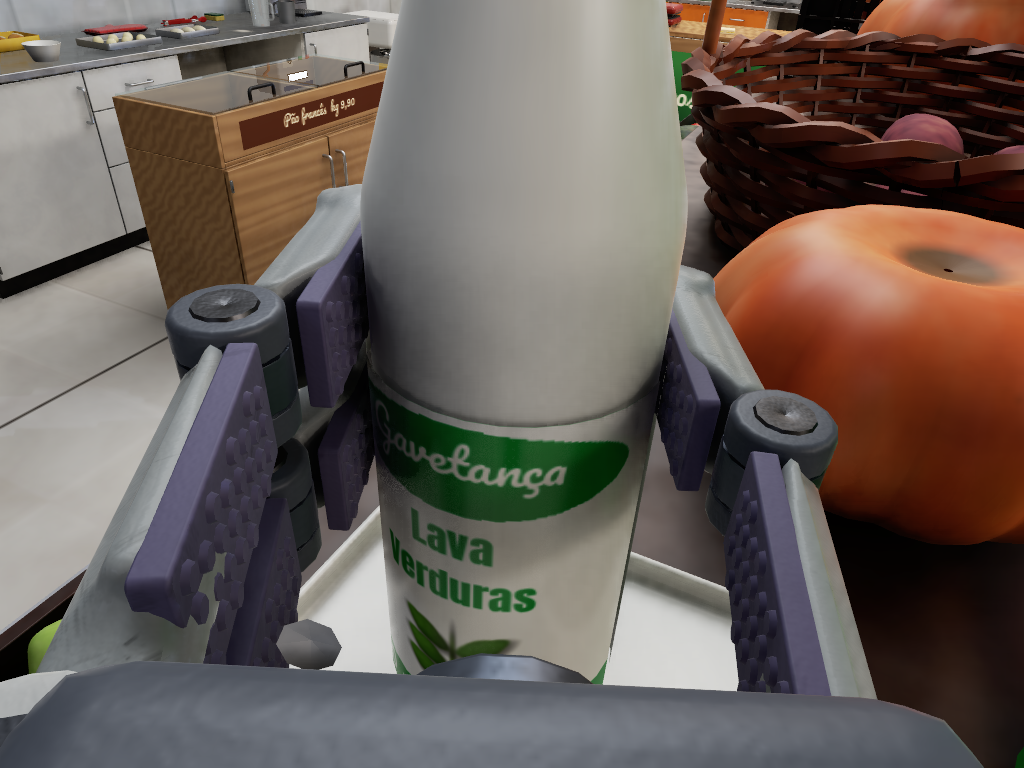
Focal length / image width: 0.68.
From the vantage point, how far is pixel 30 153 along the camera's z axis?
9.349ft

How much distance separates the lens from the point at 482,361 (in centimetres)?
10.0

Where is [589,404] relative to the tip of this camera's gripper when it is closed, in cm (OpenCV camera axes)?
(1.1, 1.1, -2.6)

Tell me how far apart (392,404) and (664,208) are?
52mm

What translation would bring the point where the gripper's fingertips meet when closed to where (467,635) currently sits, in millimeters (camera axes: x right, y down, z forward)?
(-9, 56, 1)

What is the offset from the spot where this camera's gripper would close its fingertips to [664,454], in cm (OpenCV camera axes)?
(6.8, 4.0, 18.5)

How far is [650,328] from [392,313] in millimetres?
39

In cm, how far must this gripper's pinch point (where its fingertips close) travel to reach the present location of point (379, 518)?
15.2

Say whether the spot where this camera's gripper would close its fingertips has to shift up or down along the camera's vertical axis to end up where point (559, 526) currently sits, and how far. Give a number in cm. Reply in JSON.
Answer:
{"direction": "down", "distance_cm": 3.2}

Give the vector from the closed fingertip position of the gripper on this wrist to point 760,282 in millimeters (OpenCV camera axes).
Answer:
(94, -30, 135)

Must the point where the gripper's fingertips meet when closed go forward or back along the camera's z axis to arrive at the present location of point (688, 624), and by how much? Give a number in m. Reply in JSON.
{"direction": "forward", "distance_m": 0.105}

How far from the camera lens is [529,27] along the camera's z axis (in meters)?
0.082

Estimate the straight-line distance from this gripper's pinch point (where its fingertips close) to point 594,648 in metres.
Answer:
0.067

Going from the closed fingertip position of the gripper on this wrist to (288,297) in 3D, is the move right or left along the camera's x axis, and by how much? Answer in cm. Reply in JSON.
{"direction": "left", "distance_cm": 3.3}

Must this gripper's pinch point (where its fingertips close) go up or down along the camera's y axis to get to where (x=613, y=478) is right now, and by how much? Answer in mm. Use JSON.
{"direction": "down", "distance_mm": 24}

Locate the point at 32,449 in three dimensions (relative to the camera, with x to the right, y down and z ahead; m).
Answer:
(-1.499, 0.205, 2.198)

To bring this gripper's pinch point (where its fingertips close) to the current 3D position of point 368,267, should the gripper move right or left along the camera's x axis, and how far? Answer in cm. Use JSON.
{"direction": "left", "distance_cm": 2.3}

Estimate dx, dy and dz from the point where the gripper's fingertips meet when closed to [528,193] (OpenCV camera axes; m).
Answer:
(0.001, -0.016, -0.044)

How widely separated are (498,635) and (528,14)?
4.07 inches

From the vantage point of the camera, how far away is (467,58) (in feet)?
0.279
